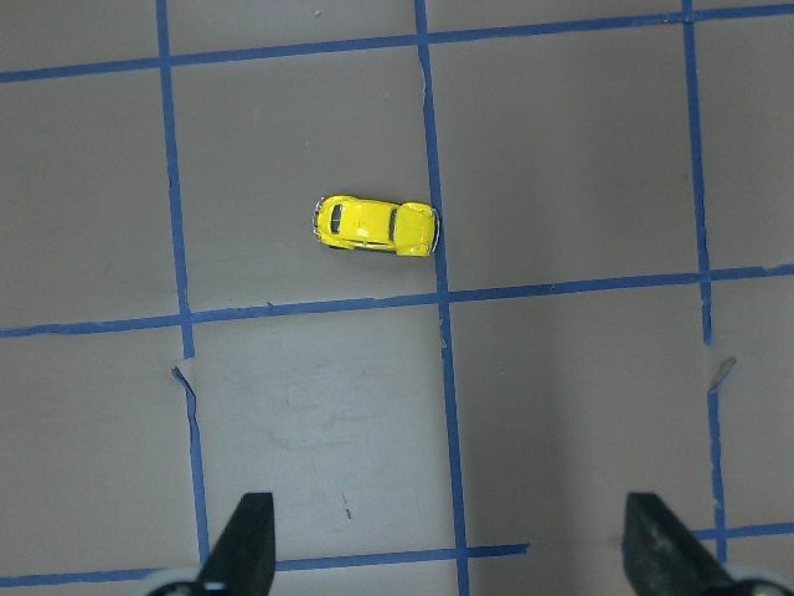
Q1. On which side, left or right, of the fingers is the car at (349, 222)?
(a) right (b) left
A1. (b) left

Q2. How far is the car at (349, 222) from where the picture was taken?
(a) 26 cm (b) 14 cm (c) 94 cm (d) 50 cm
A2. (d) 50 cm

